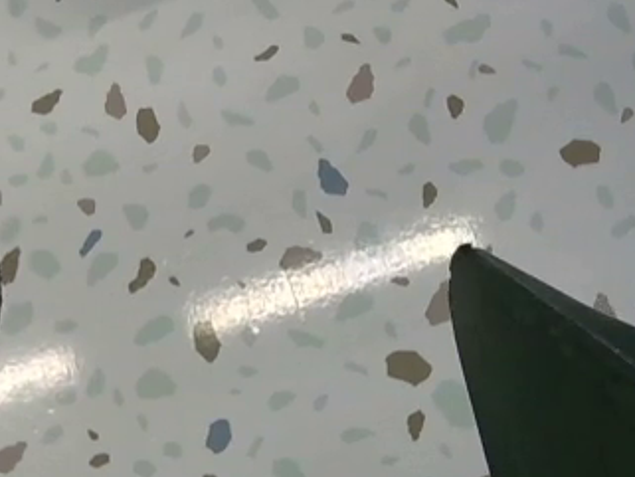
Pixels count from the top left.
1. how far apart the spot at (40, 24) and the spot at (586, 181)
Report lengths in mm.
approx. 306 millimeters
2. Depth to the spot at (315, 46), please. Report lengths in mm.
approx. 415 millimeters
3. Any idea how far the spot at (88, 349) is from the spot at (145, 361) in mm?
approx. 31 millimeters
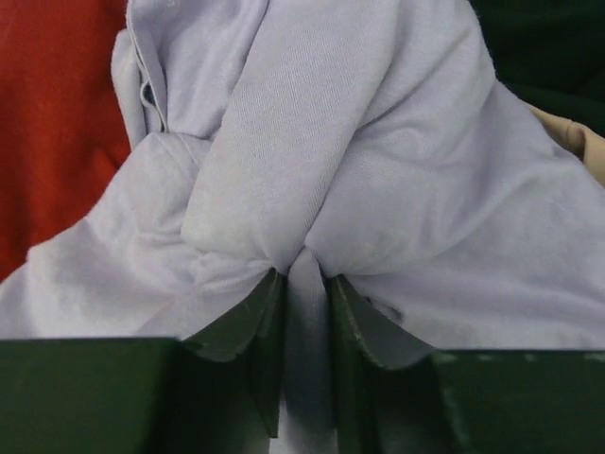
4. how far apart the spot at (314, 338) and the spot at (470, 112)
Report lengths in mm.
approx. 99 millimeters
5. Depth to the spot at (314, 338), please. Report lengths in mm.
approx. 123 millimeters
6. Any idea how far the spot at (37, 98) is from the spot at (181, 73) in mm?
approx. 57 millimeters
